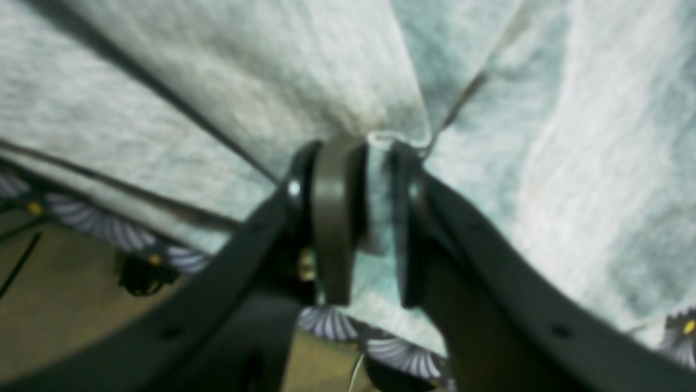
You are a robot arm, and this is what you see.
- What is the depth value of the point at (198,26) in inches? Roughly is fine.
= 4
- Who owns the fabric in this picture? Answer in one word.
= Unknown
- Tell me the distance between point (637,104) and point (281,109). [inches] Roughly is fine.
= 4
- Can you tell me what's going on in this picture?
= A dark gripper is pinching a fold of pale grey-green, mottled fabric that lies over a patterned surface.
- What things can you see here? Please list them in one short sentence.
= I can see pale grey-green fabric, dark gripper fingers and a patterned surface underneath.
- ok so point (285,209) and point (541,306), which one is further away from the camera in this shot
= point (285,209)
